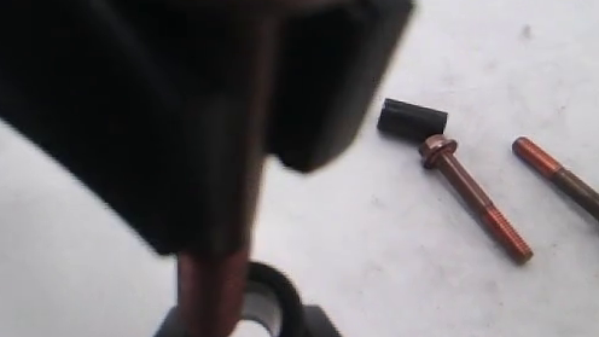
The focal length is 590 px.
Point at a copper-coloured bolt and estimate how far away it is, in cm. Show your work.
Position in the image: (438, 150)
Edges: (426, 139), (531, 250)
Span in the image = √((531 − 426)² + (250 − 139)²) = 153 px
True span ≈ 7.2 cm
Distance = focal length × true span ÷ span in the image = 590 × 7.2 ÷ 153 = 27.8 cm
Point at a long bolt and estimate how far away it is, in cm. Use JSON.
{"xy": [527, 150], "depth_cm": 31.1}
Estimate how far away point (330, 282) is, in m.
0.273
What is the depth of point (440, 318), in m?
0.262
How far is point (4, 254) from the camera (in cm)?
28.3
